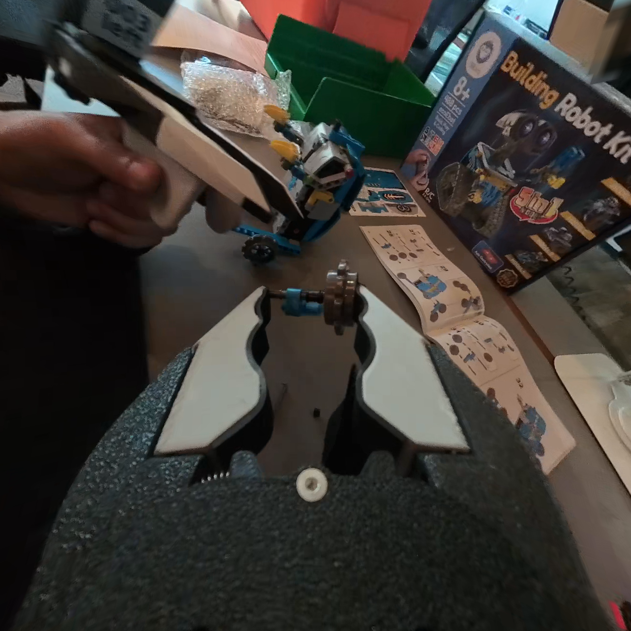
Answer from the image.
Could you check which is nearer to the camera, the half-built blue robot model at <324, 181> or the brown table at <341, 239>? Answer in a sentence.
The half-built blue robot model at <324, 181> and the brown table at <341, 239> differ in depth, and the closer of them is the half-built blue robot model.

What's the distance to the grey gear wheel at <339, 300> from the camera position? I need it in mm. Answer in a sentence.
From where the picture was taken, the grey gear wheel at <339, 300> is about 129 mm away.

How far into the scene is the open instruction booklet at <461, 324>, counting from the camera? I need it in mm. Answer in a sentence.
The distance from the camera to the open instruction booklet at <461, 324> is 357 mm.

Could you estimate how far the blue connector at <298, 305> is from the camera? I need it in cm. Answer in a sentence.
The z-distance from the camera to the blue connector at <298, 305> is 14.4 cm.

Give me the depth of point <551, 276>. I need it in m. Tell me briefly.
Point <551, 276> has a depth from the camera of 2.098 m.

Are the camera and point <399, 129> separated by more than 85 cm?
No

